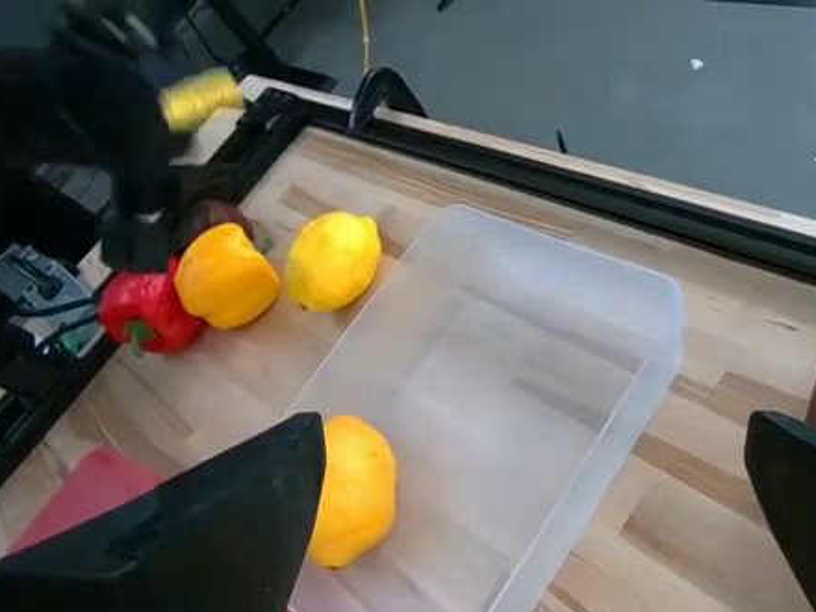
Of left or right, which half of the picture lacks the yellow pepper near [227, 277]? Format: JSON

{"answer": "right"}

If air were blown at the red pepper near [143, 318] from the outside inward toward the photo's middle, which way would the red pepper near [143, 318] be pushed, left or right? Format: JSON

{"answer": "right"}

